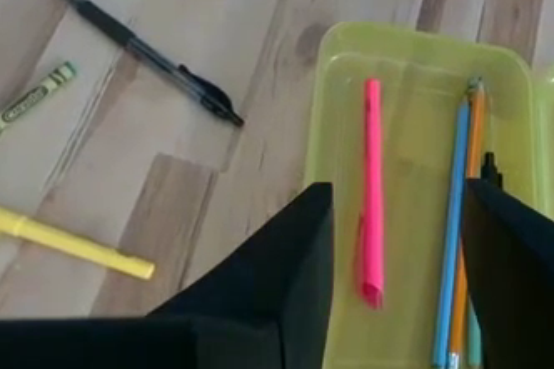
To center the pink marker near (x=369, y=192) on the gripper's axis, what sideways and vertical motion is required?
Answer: The alignment correction needed for the pink marker near (x=369, y=192) in gripper coordinates is 0.5cm to the right and 10.4cm down.
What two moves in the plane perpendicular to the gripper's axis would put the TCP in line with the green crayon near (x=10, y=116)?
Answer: The gripper should go 20.4cm to the left and 5.8cm down.
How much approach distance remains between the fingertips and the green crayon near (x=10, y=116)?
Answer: Roughly 19.3cm.
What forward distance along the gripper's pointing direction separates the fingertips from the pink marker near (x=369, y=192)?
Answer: That'd be 18.7cm.
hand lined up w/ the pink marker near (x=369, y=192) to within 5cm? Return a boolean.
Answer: false
